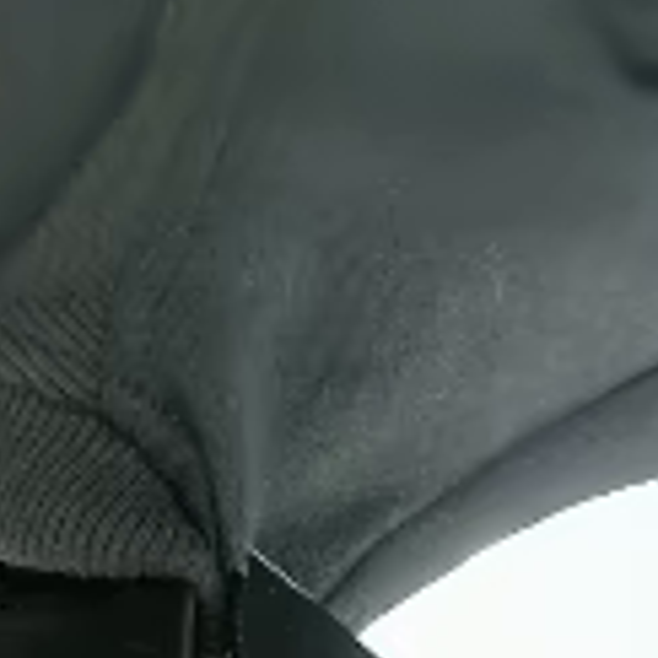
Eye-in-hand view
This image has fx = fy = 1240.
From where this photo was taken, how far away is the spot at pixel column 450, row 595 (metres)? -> Its depth is about 0.402 m.
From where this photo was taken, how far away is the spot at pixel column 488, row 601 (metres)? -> Its depth is about 0.402 m.
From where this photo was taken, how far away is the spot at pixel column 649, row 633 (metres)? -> Its depth is about 0.404 m.
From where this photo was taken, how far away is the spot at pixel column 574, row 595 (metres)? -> Its depth is about 0.401 m.
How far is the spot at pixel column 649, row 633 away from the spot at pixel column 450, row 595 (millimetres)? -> Close to 65 mm.
